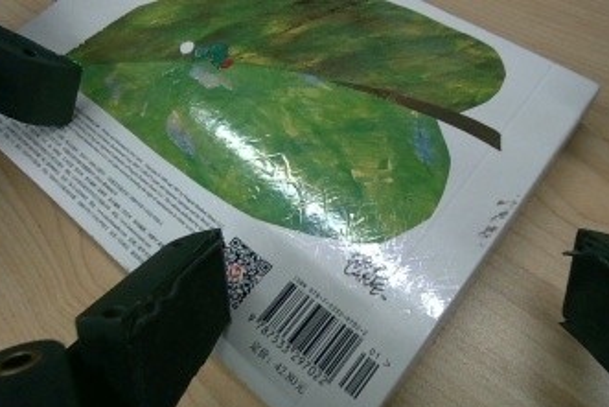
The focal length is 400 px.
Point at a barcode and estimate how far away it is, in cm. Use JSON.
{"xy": [304, 323], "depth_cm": 8.8}
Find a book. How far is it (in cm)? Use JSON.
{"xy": [344, 129], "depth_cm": 10.6}
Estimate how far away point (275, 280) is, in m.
0.092
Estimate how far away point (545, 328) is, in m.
0.108
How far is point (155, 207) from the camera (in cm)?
10.4
